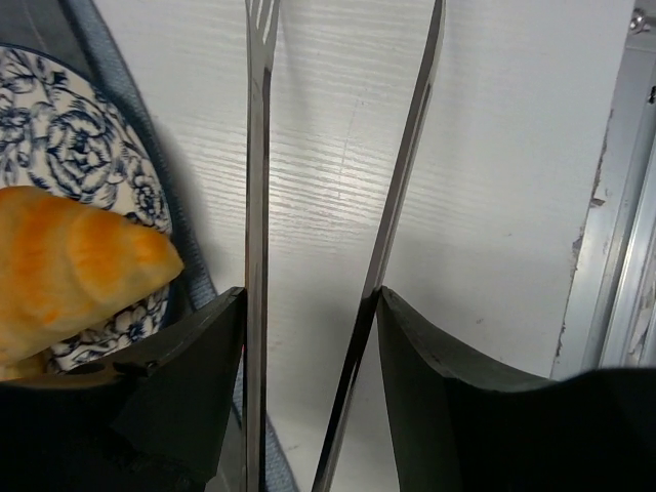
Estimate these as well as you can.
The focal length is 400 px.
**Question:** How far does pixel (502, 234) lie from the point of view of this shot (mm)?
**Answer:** Around 204 mm.

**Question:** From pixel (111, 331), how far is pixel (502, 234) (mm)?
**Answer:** Around 215 mm.

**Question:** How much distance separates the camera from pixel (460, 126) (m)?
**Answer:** Around 0.203 m.

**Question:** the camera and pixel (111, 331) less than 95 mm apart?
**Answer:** No.

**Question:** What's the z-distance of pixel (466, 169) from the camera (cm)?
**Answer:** Around 20.4 cm.

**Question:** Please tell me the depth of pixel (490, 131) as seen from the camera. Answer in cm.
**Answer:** Around 20.2 cm.

